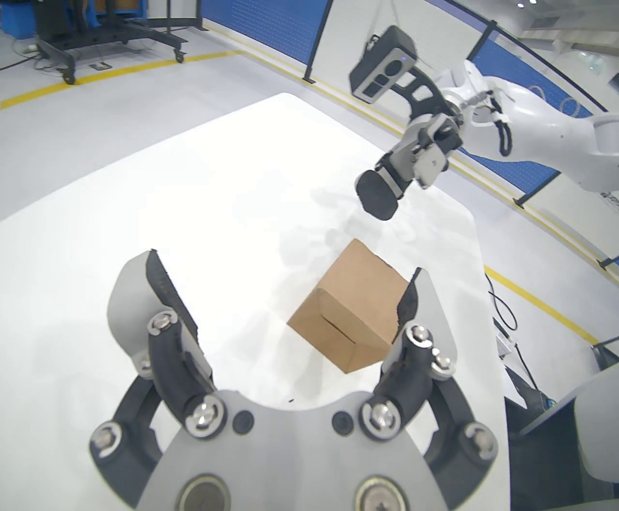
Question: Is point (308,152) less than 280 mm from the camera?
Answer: No.

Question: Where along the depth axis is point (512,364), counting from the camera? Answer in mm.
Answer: 1136

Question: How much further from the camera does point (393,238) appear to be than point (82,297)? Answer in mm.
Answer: 212

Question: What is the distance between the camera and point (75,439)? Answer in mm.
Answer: 135

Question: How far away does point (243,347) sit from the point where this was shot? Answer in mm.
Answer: 212

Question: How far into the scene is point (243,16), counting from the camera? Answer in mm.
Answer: 2470

